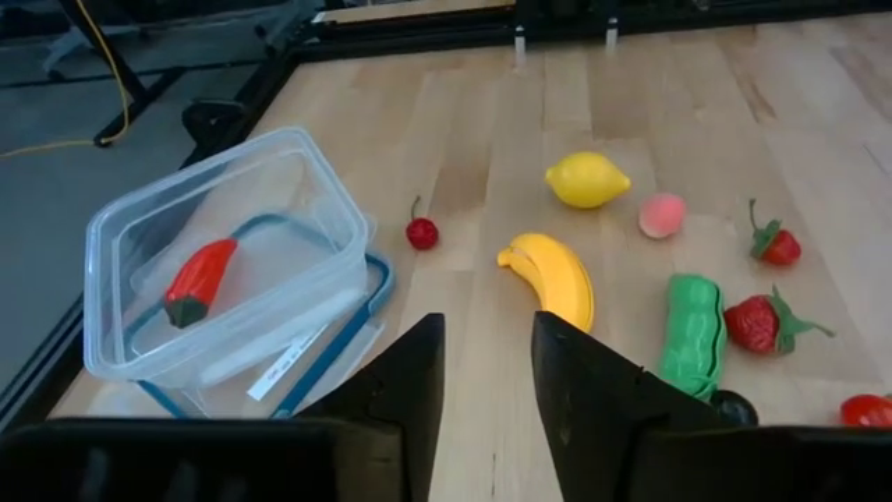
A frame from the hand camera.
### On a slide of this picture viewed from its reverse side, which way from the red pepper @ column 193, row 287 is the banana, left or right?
left

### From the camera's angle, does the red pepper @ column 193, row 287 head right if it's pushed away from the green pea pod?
no

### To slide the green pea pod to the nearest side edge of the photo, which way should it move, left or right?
right

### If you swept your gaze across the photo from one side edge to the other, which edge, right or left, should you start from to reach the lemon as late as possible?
left

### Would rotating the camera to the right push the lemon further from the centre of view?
no

